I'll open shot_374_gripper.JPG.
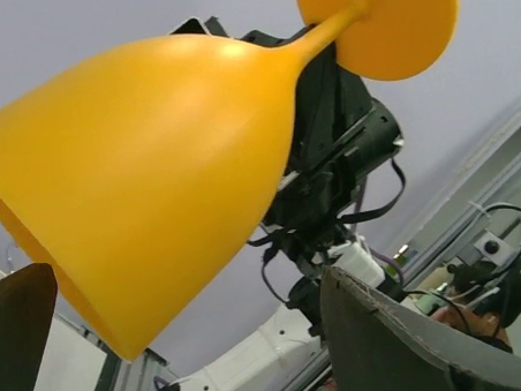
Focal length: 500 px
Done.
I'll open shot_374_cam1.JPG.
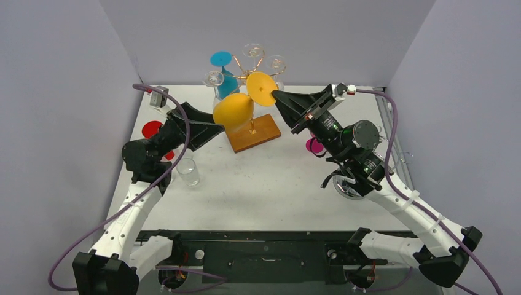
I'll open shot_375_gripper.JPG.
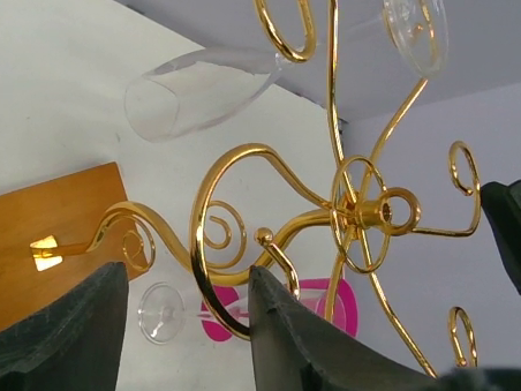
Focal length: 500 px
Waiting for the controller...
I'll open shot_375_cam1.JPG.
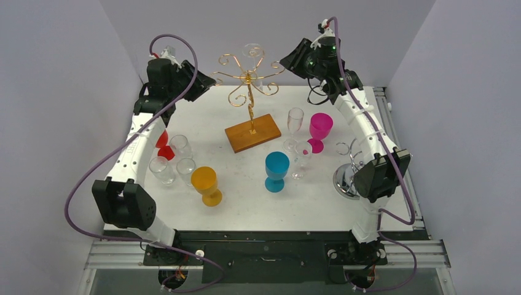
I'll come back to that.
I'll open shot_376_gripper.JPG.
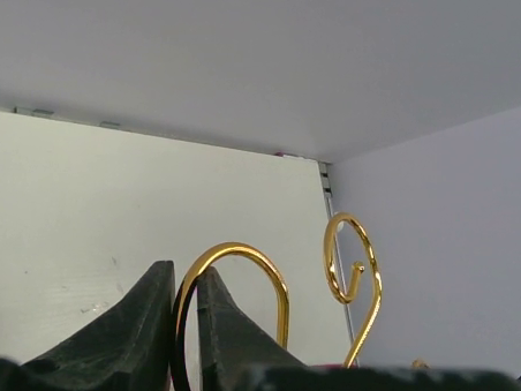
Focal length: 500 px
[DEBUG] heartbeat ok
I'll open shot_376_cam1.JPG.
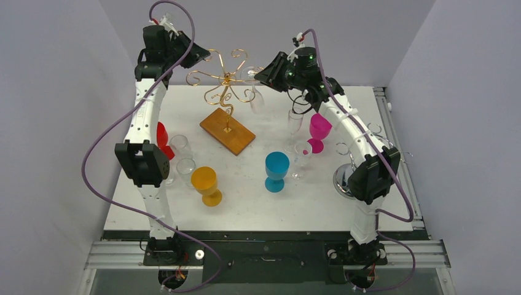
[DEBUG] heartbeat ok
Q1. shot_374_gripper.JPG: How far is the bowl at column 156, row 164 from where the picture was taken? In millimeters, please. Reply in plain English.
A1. Maybe 124 mm.

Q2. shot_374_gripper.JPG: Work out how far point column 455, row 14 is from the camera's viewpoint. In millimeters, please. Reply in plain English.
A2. Roughly 192 mm.

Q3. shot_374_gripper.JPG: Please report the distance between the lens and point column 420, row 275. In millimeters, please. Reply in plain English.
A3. Roughly 907 mm from the viewpoint.

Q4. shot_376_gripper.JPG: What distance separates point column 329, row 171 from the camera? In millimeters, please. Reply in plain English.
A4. That's 1018 mm.

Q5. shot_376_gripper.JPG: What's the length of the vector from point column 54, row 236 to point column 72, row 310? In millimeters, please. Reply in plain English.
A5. Around 78 mm, point to point.

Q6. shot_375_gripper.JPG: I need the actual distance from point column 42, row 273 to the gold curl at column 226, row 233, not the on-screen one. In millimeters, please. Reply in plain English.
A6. About 264 mm, straight-line.

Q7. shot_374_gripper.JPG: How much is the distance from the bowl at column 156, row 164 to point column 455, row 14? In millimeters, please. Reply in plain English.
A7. My estimate is 132 mm.

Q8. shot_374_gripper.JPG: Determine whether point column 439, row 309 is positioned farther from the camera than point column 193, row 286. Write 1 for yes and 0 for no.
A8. 1

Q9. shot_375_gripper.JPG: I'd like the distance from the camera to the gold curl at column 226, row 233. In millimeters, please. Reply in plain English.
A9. Somewhere near 634 mm.

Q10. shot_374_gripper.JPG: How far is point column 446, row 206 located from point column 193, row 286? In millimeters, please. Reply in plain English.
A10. Estimated: 903 mm.

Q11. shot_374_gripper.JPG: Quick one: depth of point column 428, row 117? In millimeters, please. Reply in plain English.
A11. Roughly 926 mm from the viewpoint.

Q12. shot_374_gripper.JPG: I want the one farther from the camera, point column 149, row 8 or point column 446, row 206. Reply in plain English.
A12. It would be point column 446, row 206.

